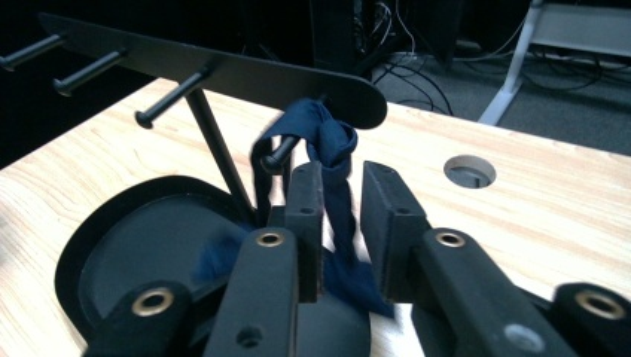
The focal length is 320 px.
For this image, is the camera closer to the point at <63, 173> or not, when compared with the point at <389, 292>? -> Nope
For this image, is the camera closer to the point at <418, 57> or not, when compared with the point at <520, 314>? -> Nope
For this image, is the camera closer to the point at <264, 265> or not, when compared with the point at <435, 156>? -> Yep
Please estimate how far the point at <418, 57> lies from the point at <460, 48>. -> 24.7 cm
